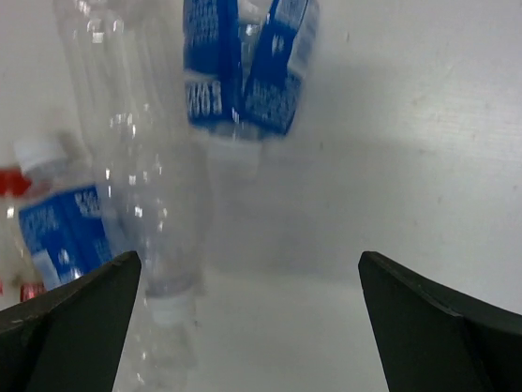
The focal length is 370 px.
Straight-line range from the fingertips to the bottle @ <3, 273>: 9.2 inches.
